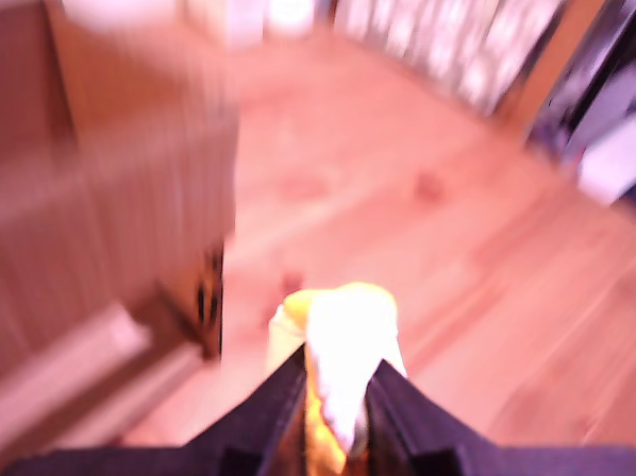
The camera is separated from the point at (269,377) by 10.3 cm.
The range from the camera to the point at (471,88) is 56.6 cm.
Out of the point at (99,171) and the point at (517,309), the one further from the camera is the point at (517,309).
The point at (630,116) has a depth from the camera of 137.8 cm.
